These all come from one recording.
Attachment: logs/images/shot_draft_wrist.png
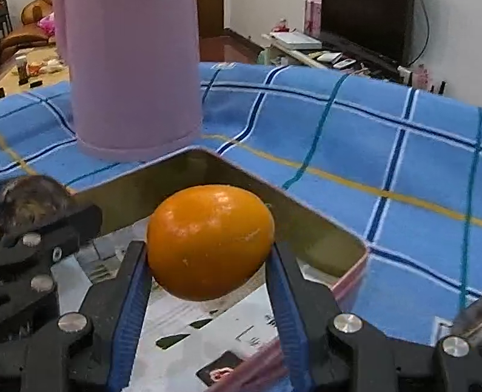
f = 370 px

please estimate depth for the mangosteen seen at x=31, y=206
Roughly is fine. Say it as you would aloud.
Fifteen centimetres

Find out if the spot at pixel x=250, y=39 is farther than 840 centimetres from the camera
No

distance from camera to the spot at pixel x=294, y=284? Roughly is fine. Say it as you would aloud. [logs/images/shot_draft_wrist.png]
Ten centimetres

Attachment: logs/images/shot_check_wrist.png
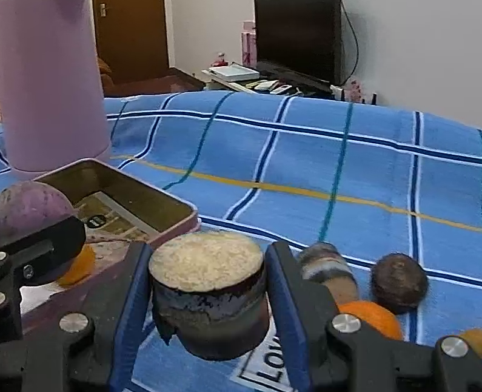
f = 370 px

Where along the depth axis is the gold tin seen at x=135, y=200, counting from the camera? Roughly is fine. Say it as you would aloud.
Thirty centimetres

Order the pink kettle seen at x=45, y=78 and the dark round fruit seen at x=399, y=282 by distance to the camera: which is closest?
The dark round fruit

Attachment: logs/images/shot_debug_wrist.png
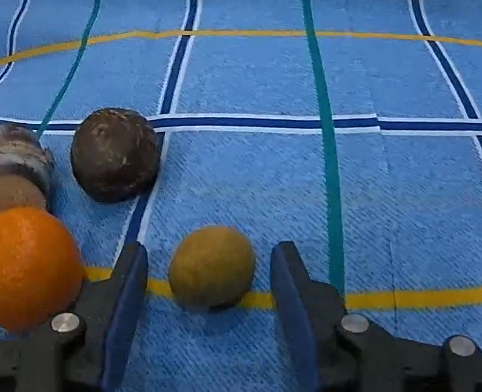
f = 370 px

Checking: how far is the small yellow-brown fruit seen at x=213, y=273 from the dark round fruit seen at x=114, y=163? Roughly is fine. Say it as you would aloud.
Six centimetres

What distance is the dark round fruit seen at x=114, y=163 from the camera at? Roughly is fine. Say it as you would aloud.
Fourteen centimetres

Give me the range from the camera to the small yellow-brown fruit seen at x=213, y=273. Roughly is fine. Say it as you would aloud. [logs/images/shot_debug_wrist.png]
Eleven centimetres

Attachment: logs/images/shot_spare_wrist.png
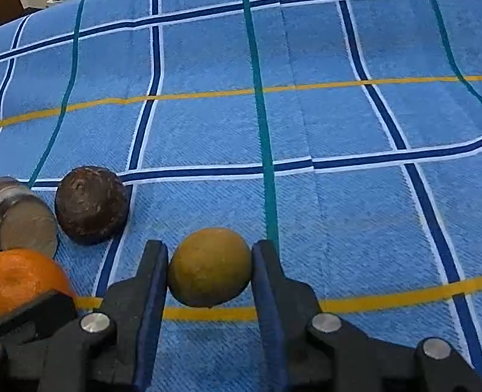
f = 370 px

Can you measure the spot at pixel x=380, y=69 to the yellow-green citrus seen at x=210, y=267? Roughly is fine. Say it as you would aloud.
Twenty-one centimetres

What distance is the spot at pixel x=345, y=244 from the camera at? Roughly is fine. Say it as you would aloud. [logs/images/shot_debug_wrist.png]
Thirteen centimetres

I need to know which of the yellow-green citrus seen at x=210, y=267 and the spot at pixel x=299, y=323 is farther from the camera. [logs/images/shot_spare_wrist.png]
The yellow-green citrus seen at x=210, y=267

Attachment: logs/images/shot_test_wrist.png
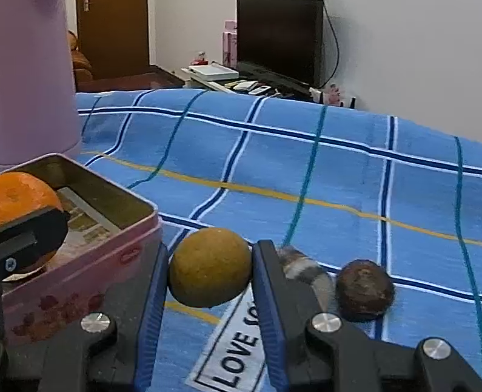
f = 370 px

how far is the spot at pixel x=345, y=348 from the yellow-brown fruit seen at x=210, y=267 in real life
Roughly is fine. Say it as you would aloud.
Five centimetres

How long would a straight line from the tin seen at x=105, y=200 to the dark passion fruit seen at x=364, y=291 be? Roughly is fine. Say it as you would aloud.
Twenty centimetres

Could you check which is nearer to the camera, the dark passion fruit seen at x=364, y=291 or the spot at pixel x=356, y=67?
The dark passion fruit seen at x=364, y=291

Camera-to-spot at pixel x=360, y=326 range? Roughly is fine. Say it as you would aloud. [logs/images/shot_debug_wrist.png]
Eight centimetres

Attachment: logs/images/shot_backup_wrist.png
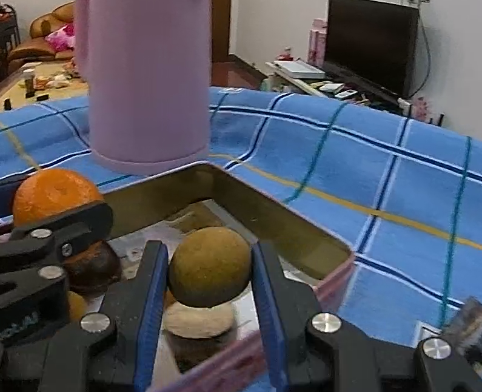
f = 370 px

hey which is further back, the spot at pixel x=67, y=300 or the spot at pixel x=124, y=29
The spot at pixel x=124, y=29

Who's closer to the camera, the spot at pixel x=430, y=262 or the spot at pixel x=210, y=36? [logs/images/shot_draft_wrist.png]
The spot at pixel x=430, y=262

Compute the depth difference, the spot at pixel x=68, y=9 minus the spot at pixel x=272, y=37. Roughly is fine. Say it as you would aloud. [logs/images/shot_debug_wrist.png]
Four centimetres

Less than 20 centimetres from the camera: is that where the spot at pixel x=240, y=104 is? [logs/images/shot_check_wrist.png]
No

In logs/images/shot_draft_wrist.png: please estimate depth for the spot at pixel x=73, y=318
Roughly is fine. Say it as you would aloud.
Eight centimetres

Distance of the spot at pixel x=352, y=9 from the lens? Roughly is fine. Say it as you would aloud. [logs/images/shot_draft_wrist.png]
One hundred seventy-seven centimetres

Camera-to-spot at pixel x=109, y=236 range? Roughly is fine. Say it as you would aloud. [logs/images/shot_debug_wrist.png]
Fourteen centimetres

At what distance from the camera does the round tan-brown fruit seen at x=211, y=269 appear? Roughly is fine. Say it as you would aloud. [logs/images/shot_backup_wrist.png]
Eleven centimetres

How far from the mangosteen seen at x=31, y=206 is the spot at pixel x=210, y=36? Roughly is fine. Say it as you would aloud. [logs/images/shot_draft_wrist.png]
Four hundred forty-six centimetres

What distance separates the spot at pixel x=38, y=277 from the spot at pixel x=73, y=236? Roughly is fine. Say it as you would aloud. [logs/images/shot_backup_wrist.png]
Four centimetres

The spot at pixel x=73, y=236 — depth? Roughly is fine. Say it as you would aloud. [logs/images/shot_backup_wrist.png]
Thirteen centimetres

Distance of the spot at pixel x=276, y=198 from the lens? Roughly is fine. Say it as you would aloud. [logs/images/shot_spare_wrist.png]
Eighteen centimetres

